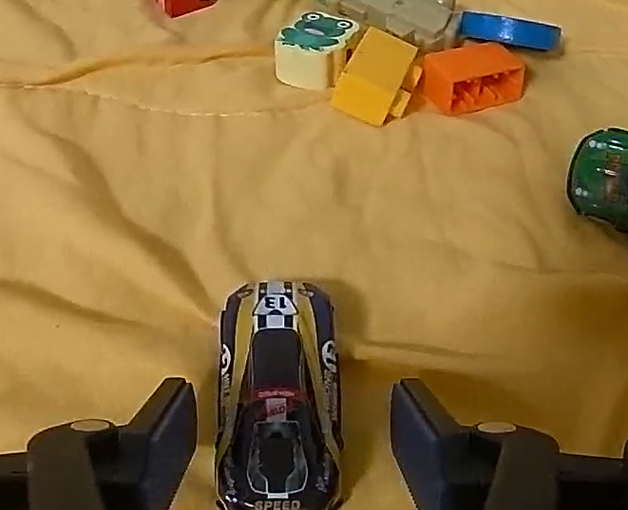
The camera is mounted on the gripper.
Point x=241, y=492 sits 5.8 inches from the camera.
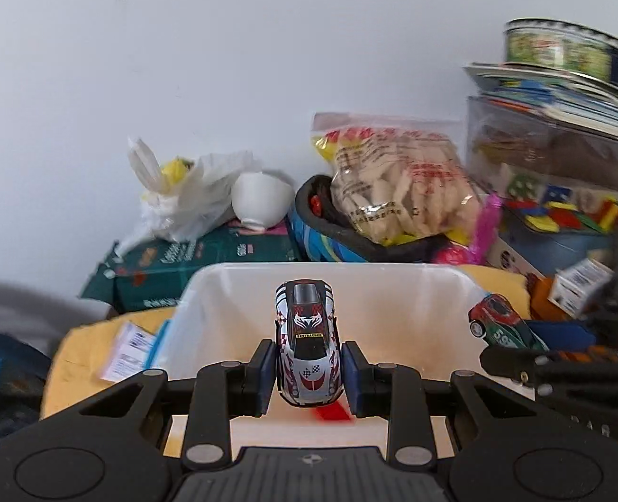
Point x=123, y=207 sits 23.7 inches from the camera.
